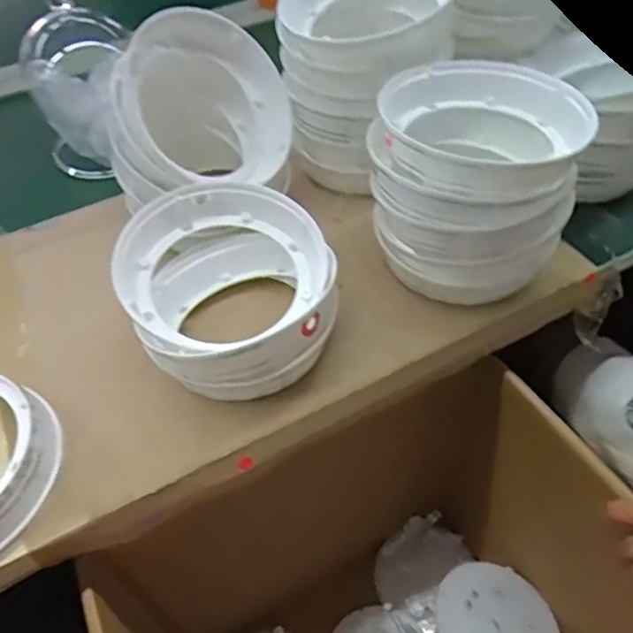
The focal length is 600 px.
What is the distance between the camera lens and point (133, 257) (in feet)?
1.523

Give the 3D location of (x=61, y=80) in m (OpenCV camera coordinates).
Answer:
(-0.251, -0.232, 0.589)

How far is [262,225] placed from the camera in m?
0.501

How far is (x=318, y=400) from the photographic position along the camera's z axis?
457mm

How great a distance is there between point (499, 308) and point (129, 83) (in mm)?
351

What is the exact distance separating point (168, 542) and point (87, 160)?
0.474 meters

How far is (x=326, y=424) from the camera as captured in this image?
0.459 m

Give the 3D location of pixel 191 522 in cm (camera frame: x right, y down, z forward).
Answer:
(-16.2, 26.6, 77.5)

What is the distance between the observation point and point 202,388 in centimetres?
43.3

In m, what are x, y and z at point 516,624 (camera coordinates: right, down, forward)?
(0.204, 0.314, 0.612)

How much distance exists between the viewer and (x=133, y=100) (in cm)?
49.5

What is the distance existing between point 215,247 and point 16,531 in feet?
0.846

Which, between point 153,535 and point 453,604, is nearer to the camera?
point 453,604

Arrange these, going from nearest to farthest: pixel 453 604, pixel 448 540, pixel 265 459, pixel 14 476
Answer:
pixel 14 476
pixel 265 459
pixel 453 604
pixel 448 540

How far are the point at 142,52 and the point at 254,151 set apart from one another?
134 mm

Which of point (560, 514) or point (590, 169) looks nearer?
point (590, 169)

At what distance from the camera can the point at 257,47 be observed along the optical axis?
551mm

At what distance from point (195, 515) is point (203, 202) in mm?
459

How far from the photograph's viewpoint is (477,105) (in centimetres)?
50.1

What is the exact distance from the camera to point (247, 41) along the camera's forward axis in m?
0.540

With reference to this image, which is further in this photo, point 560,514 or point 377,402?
point 560,514

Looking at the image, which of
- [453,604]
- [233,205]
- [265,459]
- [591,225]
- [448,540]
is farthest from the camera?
[448,540]

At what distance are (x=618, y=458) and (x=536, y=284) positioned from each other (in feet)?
0.731
